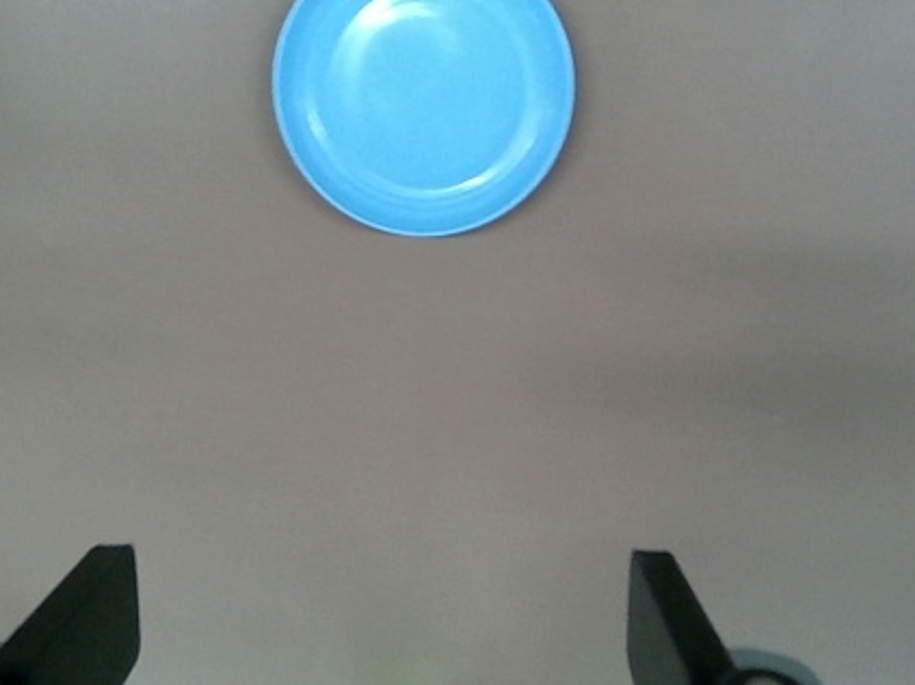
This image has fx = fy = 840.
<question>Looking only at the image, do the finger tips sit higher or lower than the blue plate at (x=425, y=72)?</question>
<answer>lower</answer>
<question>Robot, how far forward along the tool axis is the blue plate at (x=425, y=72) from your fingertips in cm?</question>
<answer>approx. 42.6 cm</answer>
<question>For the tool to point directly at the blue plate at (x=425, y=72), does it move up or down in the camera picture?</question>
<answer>up</answer>
